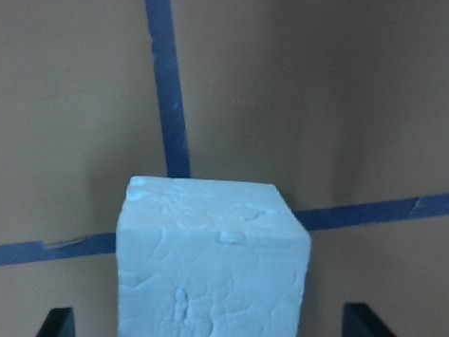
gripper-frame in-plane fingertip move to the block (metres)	0.000 right, 0.031 up
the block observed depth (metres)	0.133
